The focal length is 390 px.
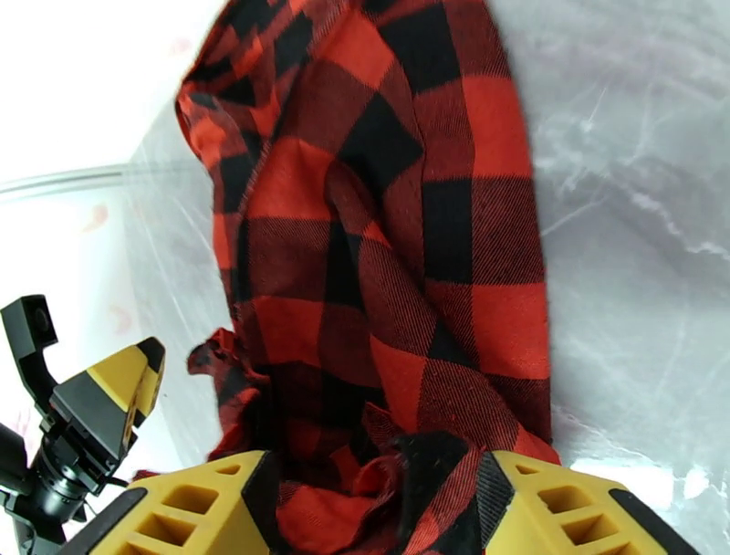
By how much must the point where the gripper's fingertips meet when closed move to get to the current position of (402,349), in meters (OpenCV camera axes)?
(0.008, -0.023, 0.051)

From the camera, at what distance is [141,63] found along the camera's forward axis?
0.274 m

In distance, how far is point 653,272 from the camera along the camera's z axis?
0.105 m

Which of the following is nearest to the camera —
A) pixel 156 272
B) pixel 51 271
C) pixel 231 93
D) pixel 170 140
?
pixel 231 93

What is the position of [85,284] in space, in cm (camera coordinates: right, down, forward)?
(-52.0, 0.8, 53.6)

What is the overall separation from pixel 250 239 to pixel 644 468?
20.5cm

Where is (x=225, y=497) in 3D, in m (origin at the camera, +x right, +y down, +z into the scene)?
(-0.030, 0.044, 0.064)

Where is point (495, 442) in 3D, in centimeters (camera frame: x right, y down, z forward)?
(4.2, 5.7, 12.1)

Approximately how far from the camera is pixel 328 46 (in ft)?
0.528

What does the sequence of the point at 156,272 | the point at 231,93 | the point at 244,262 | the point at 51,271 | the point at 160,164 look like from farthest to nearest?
the point at 51,271 → the point at 156,272 → the point at 160,164 → the point at 231,93 → the point at 244,262

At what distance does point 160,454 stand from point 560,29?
0.804 m

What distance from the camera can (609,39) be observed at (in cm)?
9.5

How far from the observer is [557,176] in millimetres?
123

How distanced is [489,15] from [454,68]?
3.3 cm

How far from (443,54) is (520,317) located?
0.333ft

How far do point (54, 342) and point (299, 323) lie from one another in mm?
216

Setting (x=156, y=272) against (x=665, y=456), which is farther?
(x=156, y=272)

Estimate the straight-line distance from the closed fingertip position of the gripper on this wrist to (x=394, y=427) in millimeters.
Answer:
77

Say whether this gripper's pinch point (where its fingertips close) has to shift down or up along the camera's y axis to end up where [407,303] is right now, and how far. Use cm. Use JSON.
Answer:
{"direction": "up", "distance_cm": 4.0}

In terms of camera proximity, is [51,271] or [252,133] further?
[51,271]

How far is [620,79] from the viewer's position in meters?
0.098

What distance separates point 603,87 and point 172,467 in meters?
0.816

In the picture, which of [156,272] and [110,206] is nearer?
[156,272]

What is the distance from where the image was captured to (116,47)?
23.0cm

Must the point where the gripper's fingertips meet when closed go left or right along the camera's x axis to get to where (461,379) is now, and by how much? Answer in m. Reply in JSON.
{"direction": "right", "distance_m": 0.028}

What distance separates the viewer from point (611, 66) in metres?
0.098

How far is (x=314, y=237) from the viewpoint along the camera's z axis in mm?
173
